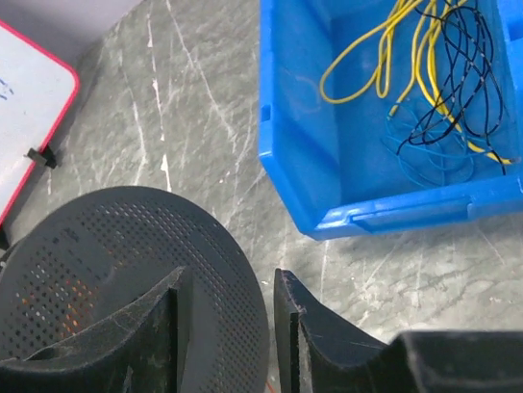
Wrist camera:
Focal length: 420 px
Q: How far ahead, along the approach direction, is the dark grey two-disc spool seen at [129, 231] from the gripper fingers? Answer in cm.
A: around 8.8 cm
Q: Left/right offset of the blue bin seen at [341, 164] with respect to the end effector? Answer in cm.
A: 8.4 cm right
Q: Along the gripper's pointing direction, how far is the fingertip plane from the blue bin? Answer in cm.
A: around 19.1 cm
Q: left or right to line up w/ the dark grey two-disc spool seen at [129, 231]?
A: left
